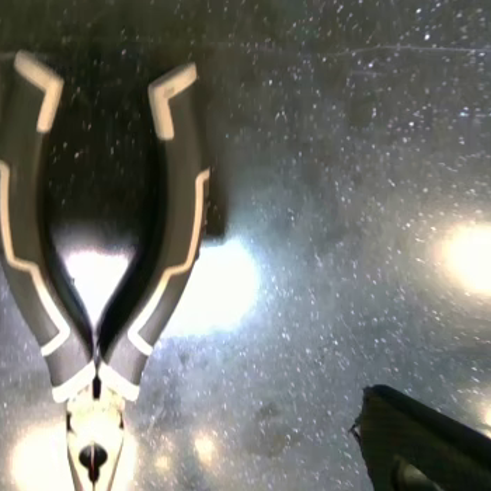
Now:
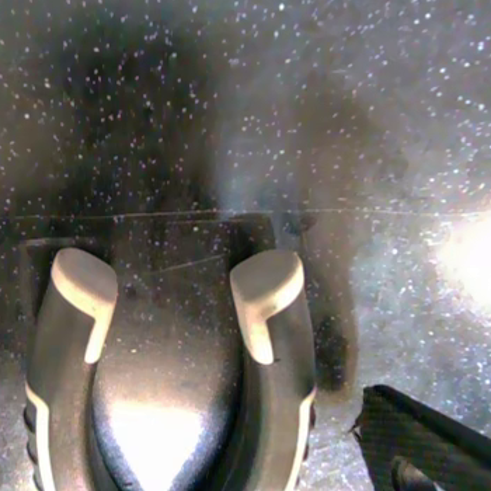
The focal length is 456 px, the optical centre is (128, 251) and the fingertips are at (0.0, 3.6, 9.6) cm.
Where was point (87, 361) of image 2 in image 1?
[38, 130]
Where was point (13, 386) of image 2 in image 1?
out of view
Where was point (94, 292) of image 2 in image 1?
[46, 73]
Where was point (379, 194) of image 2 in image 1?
[257, 33]
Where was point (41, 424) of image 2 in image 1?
[3, 187]
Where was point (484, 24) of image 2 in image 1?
out of view
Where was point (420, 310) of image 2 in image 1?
[291, 133]
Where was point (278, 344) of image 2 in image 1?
[177, 125]
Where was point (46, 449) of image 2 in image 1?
[7, 210]
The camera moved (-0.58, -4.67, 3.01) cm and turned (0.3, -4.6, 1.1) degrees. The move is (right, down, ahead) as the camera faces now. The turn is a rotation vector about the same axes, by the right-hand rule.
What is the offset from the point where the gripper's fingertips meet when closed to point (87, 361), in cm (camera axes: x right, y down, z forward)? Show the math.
Match in image 1: (38, 130)
Lens distortion: small
With the camera's turn undone = (38, 130) rotated by (-0.3, 4.6, -1.1) degrees = (73, 135)
Parallax in y = 135 − 361 = -226 px
Pixels from centre = 135 − 251 = -116 px
Depth = (focal length × move down − pixels from centre × move ahead) / parallax = (456 × (-4.67) − (-116) × 3.01) / (-226) = (-2129.52 − (-349.16)) / (-226) = -1780.36 / (-226) = 7.9 cm
Right of the camera = (x − centre x) × depth / focal length = (87 − 128) × 7.9 / 456 = -0.7 cm
Down from the camera = (y − centre y) × depth / focal length = (361 − 251) × 7.9 / 456 = 1.9 cm
From the fingertips = (right, down, depth) − fingertips = (-0.7, 1.9, 7.9) − (0.0, 3.6, 9.6) = (-0.7, -1.7, -1.7) cm
Would closing now pinch that exact spot? no
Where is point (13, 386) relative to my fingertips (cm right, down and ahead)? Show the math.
Match in image 1: out of view, so can't triangulate
Depth ≈ 9.8 cm
Right of the camera = (x − centre x) × depth / focal length = (13 − 128) × 9.8 / 456 = -2.5 cm
Down from the camera = (y − centre y) × depth / focal length = (386 − 251) × 9.8 / 456 = 2.9 cm
From the fingertips = (right, down, depth) − fingertips = (-2.5, 2.9, 9.8) − (0.0, 3.6, 9.6) = (-2.5, -0.7, 0.2) cm
Would closing now pinch that exact spot? maybe
